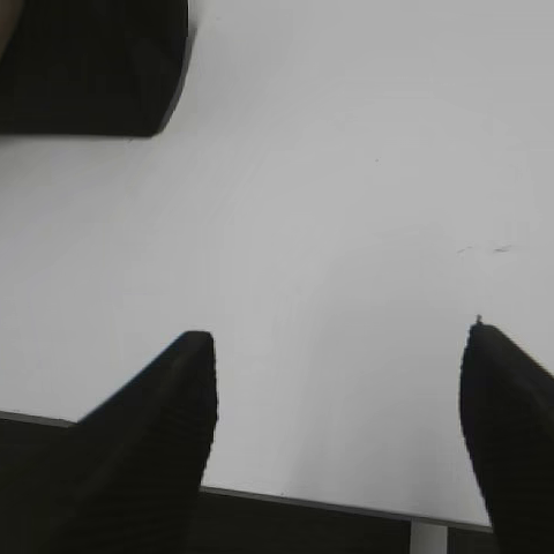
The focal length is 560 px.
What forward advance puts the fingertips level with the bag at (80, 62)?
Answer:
33.5 centimeters
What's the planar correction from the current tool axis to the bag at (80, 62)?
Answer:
18.1 centimeters to the left, 3.0 centimeters up
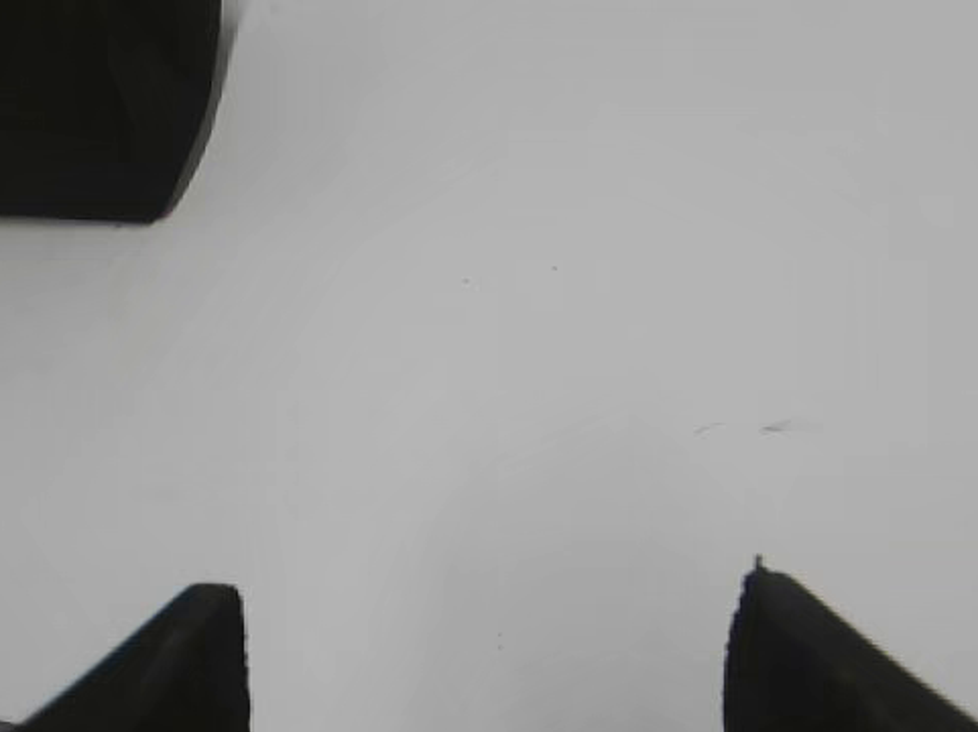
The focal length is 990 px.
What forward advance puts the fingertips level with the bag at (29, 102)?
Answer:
33.4 centimeters
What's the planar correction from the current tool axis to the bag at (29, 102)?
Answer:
18.1 centimeters to the left, 3.3 centimeters up
